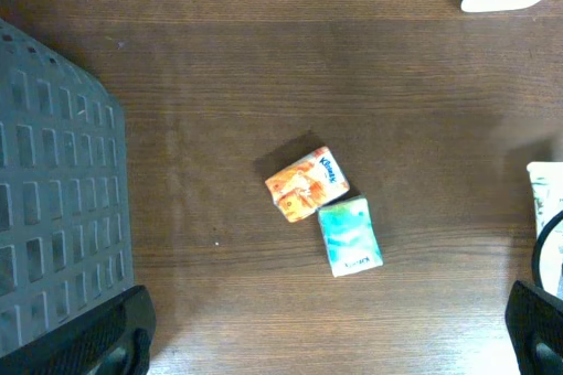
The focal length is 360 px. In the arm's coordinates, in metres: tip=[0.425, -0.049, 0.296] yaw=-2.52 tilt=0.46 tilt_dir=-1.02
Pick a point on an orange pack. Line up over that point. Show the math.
Orange pack: at (308, 183)
Going straight down, the gripper lands at: (323, 209)
Offset right in the picture ~ -0.016 m
Offset up in the picture ~ 0.027 m
Picture right, in the arm's axes = (cos(yaw), sin(yaw)) = (cos(-2.52), sin(-2.52)) = (-0.813, -0.582)
Picture up, in the arm's axes = (-sin(yaw), cos(yaw)) = (0.582, -0.813)
Move = offset right * picture right + offset up * picture up = -0.016 * (-0.813, -0.582) + 0.027 * (0.582, -0.813) = (0.029, -0.013) m
Target = tip + move = (0.425, -0.049) + (0.029, -0.013) = (0.454, -0.062) m
Distance to move = sqrt(0.029**2 + (-0.013)**2) = 0.032 m
Lined up before the move (within 0.02 m)? 0.032 >= 0.02, so no
